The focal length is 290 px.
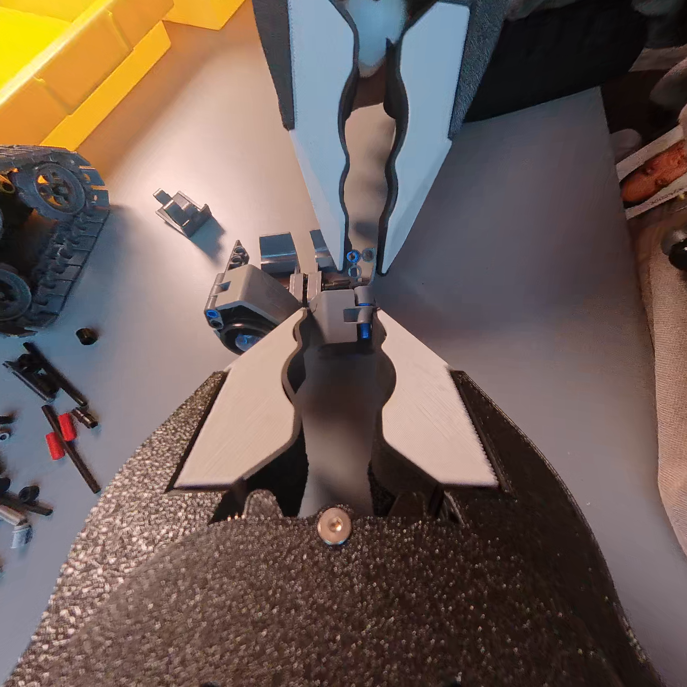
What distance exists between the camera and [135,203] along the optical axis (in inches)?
8.56

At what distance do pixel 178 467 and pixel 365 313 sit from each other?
9.1 cm

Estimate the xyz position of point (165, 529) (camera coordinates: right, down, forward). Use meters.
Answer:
(-0.034, 0.035, 0.055)

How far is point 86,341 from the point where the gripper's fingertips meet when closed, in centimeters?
16.2

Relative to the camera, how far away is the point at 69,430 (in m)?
0.16

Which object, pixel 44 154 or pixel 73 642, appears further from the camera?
pixel 44 154

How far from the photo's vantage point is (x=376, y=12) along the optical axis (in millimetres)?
120

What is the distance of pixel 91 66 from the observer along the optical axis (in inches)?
8.44

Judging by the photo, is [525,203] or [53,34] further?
[53,34]

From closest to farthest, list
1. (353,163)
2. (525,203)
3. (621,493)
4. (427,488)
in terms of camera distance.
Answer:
(427,488) → (621,493) → (525,203) → (353,163)

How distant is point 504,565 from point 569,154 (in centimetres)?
25.9

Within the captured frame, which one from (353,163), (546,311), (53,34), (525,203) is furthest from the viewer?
(53,34)

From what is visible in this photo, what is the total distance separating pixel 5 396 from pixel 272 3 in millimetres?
249

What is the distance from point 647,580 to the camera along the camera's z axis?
12.4 centimetres

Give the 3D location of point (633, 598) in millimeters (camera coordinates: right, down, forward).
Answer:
(123, 108, 122)

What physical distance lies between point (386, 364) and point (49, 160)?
25.5 cm

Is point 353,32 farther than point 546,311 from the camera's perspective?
No

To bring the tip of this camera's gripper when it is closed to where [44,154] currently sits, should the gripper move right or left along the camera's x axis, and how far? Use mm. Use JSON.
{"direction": "left", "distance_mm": 179}

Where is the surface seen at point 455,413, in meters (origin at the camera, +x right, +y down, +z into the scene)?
(0.031, 0.020, 0.080)

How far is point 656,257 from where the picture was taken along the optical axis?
0.16 metres

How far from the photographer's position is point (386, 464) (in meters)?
0.07

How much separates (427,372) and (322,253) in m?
0.10

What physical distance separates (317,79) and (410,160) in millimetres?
48

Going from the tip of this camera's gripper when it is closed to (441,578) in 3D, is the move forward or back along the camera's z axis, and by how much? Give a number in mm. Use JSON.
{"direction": "back", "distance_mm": 107}

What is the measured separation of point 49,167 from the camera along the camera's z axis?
18.7 cm

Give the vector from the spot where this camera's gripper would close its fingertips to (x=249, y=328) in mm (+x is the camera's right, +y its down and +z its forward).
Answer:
(-44, 8, -18)

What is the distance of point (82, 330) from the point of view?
179 millimetres
